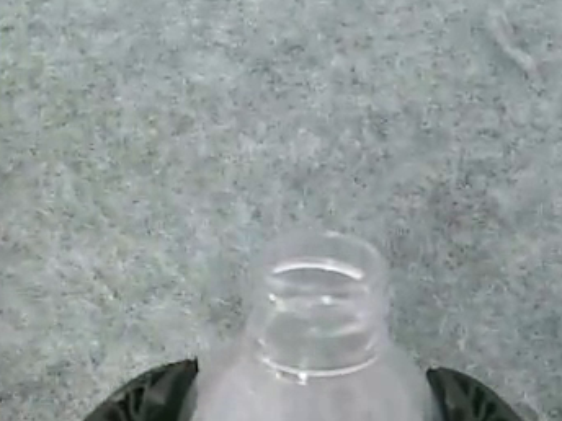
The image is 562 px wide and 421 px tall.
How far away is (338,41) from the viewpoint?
10.70 inches

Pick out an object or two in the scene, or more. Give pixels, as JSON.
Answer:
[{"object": "uncapped bottle", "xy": [316, 310]}]

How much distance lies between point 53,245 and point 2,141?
44 millimetres

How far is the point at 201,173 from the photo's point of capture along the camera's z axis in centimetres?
25.0

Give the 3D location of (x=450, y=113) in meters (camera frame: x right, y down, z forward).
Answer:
(0.059, -0.034, 0.258)

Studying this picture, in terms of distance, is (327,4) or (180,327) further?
(327,4)

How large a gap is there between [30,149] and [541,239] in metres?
0.172

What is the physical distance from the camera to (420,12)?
277 mm

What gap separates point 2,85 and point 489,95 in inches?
6.68

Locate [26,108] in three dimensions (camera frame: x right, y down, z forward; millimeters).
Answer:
(-86, -34, 263)

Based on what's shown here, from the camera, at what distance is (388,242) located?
0.237 m

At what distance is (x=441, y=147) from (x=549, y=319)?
68 millimetres

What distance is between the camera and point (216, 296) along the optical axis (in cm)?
23.0

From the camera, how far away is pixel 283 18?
277 millimetres

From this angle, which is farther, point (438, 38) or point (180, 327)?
point (438, 38)

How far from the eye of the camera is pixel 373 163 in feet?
0.819

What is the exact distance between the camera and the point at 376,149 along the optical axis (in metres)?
0.252
